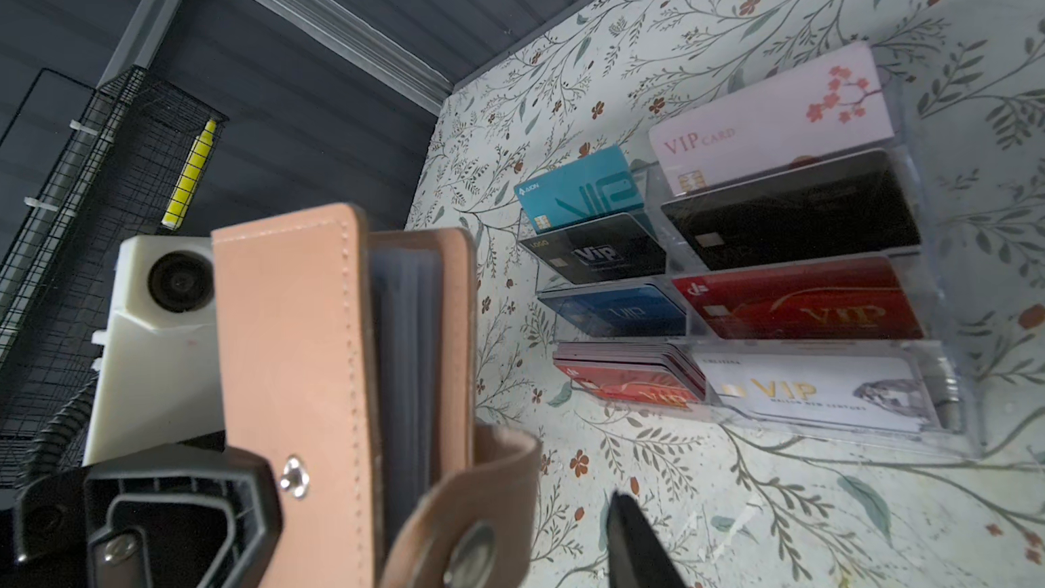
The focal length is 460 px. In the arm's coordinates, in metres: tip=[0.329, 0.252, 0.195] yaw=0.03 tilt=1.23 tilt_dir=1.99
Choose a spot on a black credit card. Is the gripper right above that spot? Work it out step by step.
Black credit card: at (828, 208)
Where the gripper would land: (839, 551)
Error right in the image ≈ 0.057 m (measured in the arm's xy plane; from this camera angle, the point appears left of the landing spot)
Error up in the image ≈ 0.099 m
Image right, in the arm's axes = (cos(yaw), sin(yaw)) = (cos(0.03), sin(0.03)) = (1.000, 0.030)
Image up, in the arm's axes = (-sin(yaw), cos(yaw)) = (-0.030, 1.000)
Move = error right × image right + error up × image up = 0.057 × (1.000, 0.030) + 0.099 × (-0.030, 1.000) = (0.054, 0.101) m
Goal = tip + move = (0.329, 0.252) + (0.054, 0.101) = (0.383, 0.353) m
Distance to move = √(0.054² + 0.101²) = 0.115 m
Lined up (within 0.02 m)? 0.115 ≥ 0.02, so no
